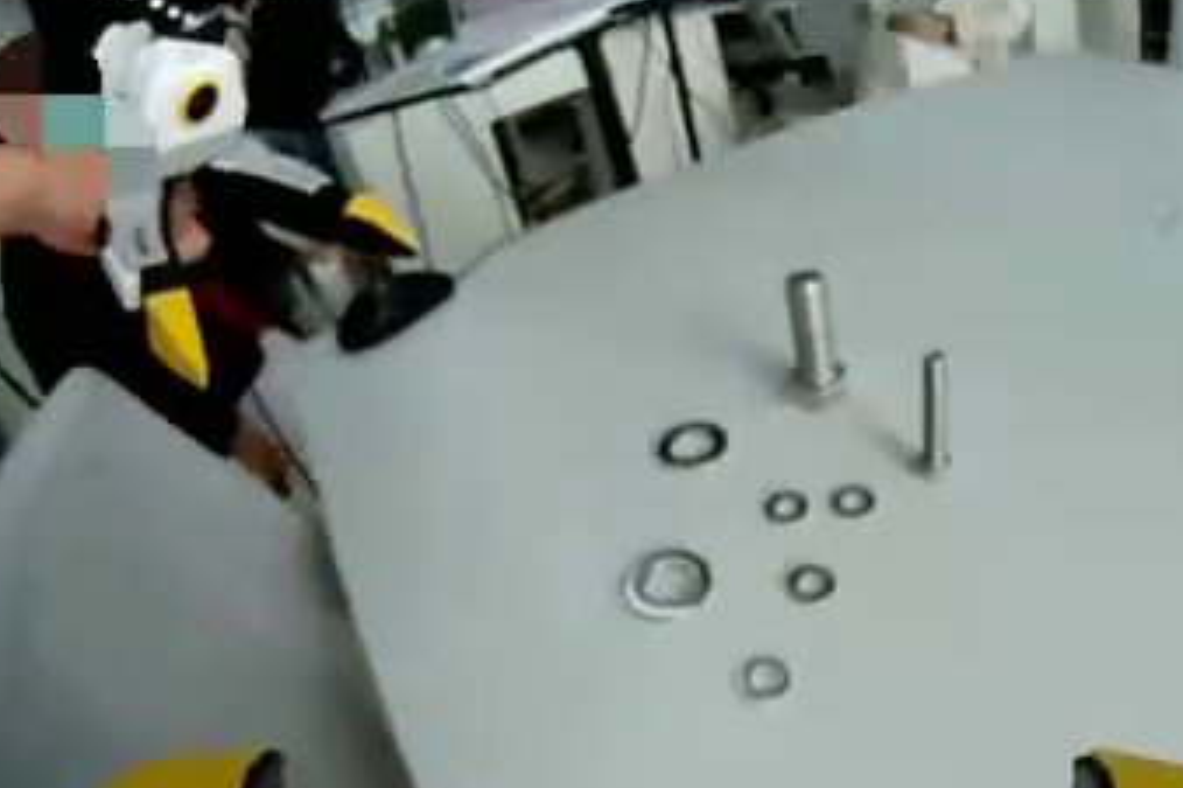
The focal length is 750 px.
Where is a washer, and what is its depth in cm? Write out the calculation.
Position in the image: (666, 583)
Edge pixels: (624, 583), (712, 583)
Apparent size = 712 - 624 = 88 px
Actual size ≈ 3.6 cm
Depth = focal length × actual size / apparent size = 750 × 3.6 / 88 = 30.7 cm
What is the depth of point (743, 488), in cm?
33.3
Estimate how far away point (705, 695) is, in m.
0.253
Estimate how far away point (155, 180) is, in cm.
30.3
